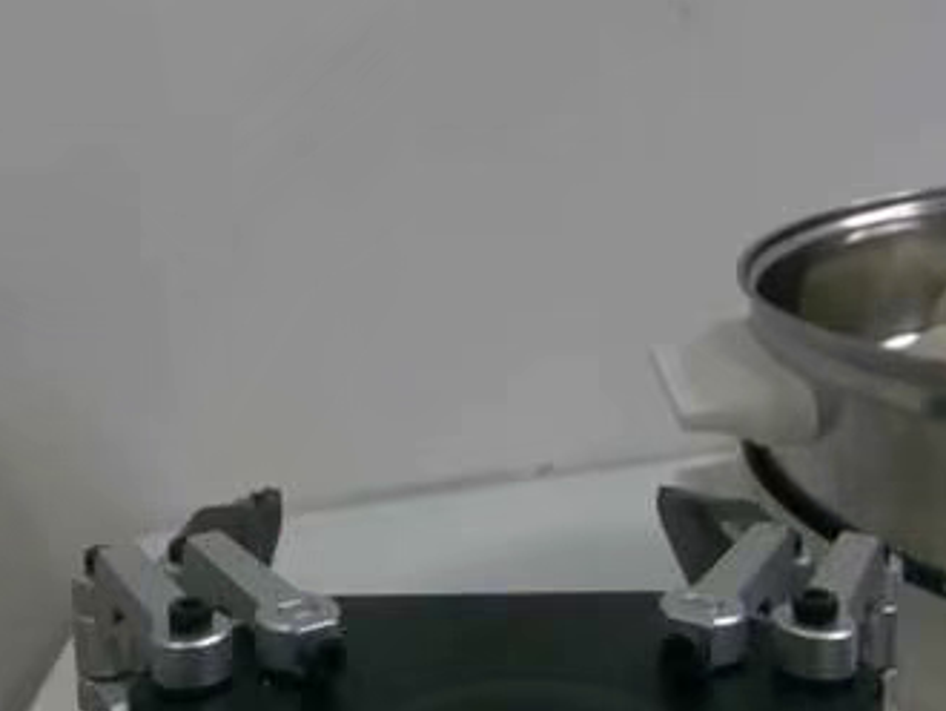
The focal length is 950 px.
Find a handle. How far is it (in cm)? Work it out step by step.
Position in the image: (738, 394)
Edge pixels: (677, 416), (789, 372)
Apparent size = sqrt((789 - 677)^2 + (416 - 372)^2) = 120 px
Real size: about 4.1 cm
Distance from the camera = focal length * real size / apparent size = 950 * 4.1 / 120 = 32.5 cm
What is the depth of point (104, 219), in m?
0.665
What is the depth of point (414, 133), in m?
0.656
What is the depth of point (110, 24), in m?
0.633
